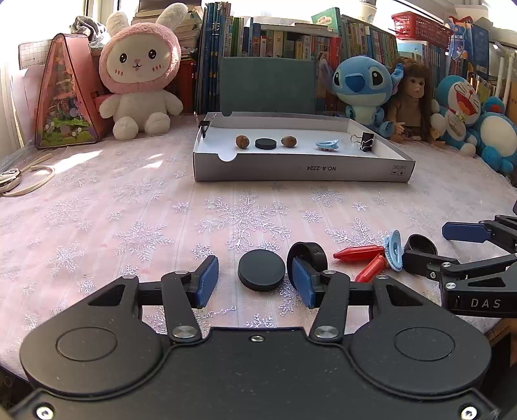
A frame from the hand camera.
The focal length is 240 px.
If the image is covered over from the top downward, is the small brown nut @ (241,140) hidden before the black disc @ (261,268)?
Yes.

Would the black disc take up more of the picture if it were relocated to the small brown nut @ (241,140)'s position?
No.

